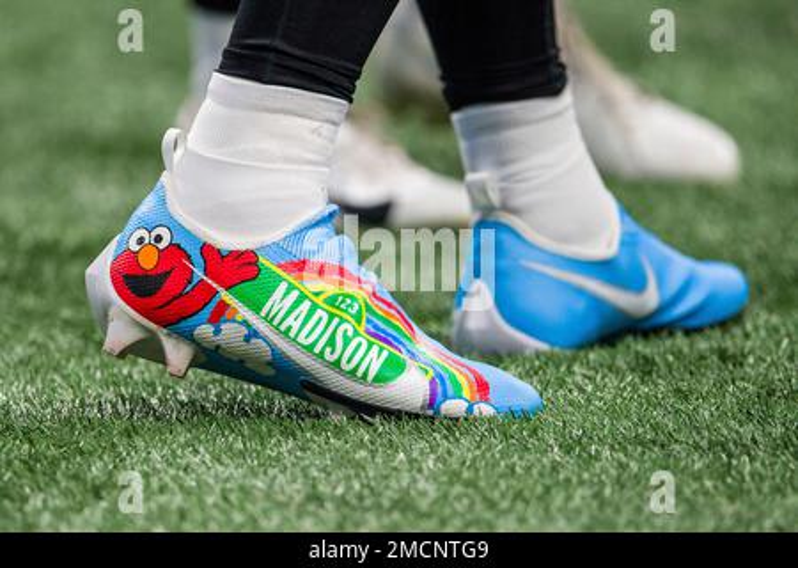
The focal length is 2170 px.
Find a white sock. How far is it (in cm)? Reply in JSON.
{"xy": [254, 162], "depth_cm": 128.5}
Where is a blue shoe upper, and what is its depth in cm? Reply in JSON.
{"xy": [602, 288], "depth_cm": 156.6}
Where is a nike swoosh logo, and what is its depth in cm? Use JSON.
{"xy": [610, 291], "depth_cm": 157.0}
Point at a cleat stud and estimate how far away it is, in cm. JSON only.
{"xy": [123, 332], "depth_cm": 129.3}
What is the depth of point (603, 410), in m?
1.331
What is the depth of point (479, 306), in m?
1.540
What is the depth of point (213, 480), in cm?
120.4
